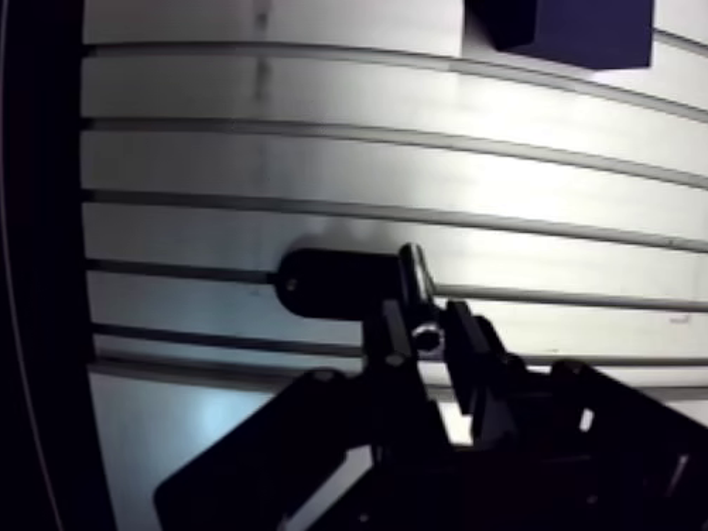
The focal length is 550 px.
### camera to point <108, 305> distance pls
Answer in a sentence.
Point <108, 305> is at a depth of 36.3 cm.

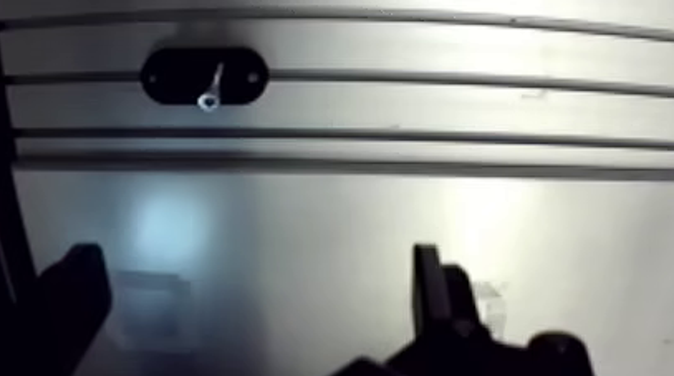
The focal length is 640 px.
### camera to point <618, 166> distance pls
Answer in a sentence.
Point <618, 166> is at a depth of 52.8 cm.

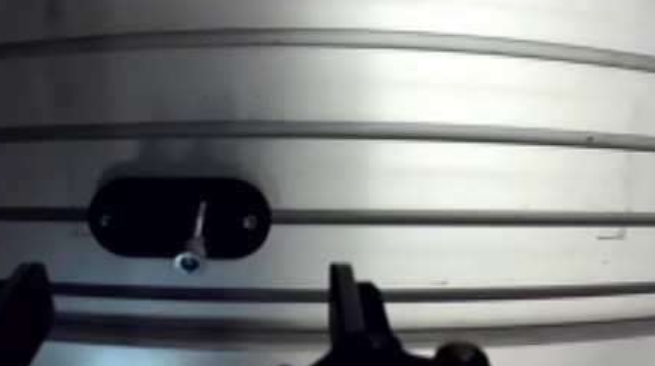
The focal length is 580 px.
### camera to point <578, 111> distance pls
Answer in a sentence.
Point <578, 111> is at a depth of 31.6 cm.

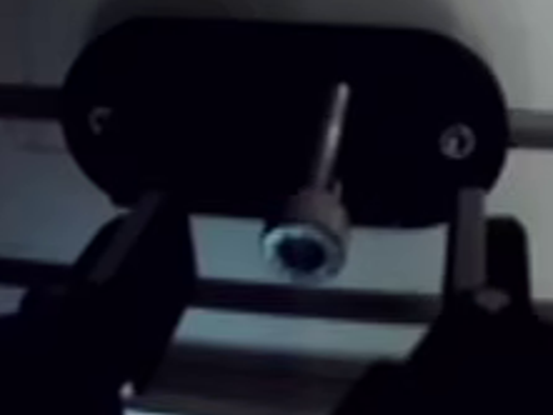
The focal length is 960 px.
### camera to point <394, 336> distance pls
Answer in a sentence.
Point <394, 336> is at a depth of 24.6 cm.

